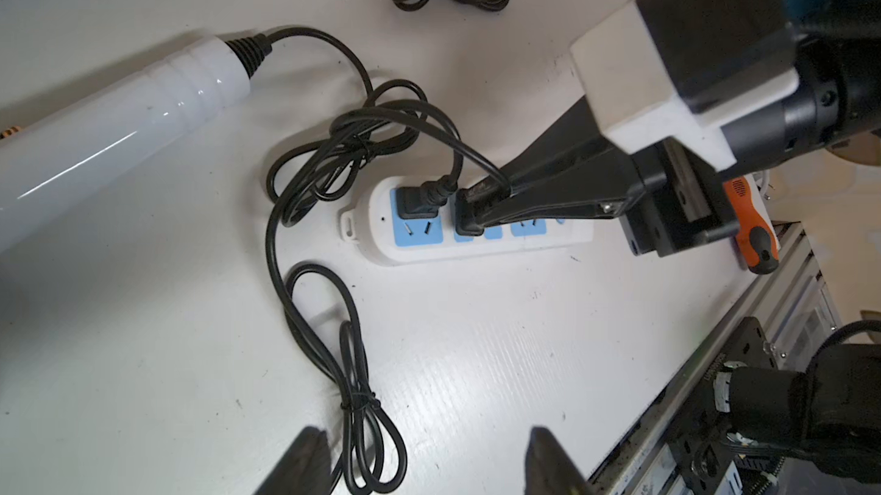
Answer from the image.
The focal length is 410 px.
### Is the plug at [467, 228] on the gripper's line, within 0.8 in?
A: No
B: Yes
A

### What is the depth value of the strip at [414, 251]?
A: 20 in
B: 10 in
B

### How much farther forward along the tool axis is the plug at [467, 228] than the fingertips?
A: 6 in
B: 3 in
C: 12 in
A

